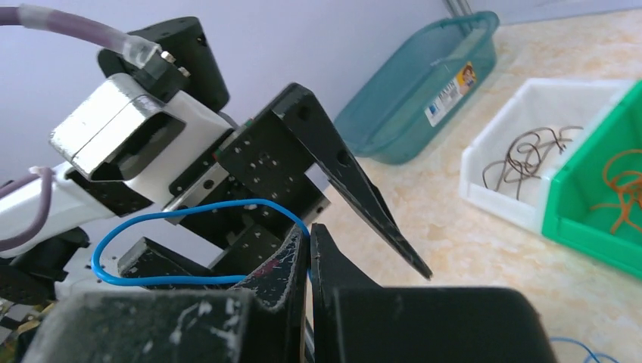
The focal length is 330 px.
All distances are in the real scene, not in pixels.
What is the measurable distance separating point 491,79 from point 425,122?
0.17m

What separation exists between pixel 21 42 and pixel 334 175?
62.3 cm

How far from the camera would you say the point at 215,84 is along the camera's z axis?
223 mm

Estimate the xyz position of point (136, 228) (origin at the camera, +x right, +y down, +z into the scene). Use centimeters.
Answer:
(-38.6, 9.4, 67.9)

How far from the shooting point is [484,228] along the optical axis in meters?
0.43

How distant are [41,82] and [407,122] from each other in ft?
2.03

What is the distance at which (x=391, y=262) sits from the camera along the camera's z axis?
0.50 m

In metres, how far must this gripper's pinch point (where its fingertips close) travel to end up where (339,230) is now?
0.49

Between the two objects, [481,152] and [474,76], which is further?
[474,76]

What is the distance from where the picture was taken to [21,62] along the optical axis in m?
0.52

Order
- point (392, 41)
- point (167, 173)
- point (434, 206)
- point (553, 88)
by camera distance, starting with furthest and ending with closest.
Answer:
point (392, 41), point (434, 206), point (553, 88), point (167, 173)

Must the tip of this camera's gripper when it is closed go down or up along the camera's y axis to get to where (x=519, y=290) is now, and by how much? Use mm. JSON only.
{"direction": "down", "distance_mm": 97}

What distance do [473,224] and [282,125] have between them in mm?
367

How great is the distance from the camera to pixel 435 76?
2.454 ft

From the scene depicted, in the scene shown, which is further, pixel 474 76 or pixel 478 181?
pixel 474 76

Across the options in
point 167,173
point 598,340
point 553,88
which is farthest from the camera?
point 553,88

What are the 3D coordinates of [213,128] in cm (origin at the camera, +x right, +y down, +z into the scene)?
(-5.9, -3.0, 17.8)

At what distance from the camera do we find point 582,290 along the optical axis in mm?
321

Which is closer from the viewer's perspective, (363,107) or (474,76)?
(474,76)

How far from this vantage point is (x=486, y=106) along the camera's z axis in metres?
0.58

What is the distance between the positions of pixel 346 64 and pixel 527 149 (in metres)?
0.43

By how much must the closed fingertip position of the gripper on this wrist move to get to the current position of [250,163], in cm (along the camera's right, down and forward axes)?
(-3.5, -3.2, 3.2)

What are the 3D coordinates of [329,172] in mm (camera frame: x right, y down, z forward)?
(5, -6, 179)

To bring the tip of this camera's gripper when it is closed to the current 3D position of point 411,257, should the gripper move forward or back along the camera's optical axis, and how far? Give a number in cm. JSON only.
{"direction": "forward", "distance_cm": 2.7}

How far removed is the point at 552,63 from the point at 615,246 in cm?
37.6

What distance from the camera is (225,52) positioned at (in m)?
0.64

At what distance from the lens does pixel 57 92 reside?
21.65 inches
